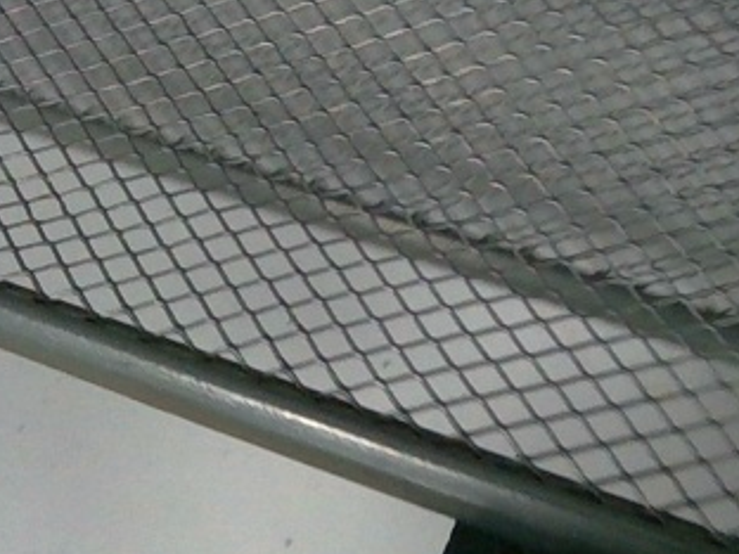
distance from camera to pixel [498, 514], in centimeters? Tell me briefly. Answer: Estimated at 8.2 cm.
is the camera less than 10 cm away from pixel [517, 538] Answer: yep
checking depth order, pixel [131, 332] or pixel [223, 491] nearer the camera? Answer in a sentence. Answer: That would be pixel [131, 332].
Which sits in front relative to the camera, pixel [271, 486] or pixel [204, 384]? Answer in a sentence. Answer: Pixel [204, 384] is closer.
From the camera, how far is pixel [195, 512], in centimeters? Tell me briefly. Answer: Roughly 18.7 cm.
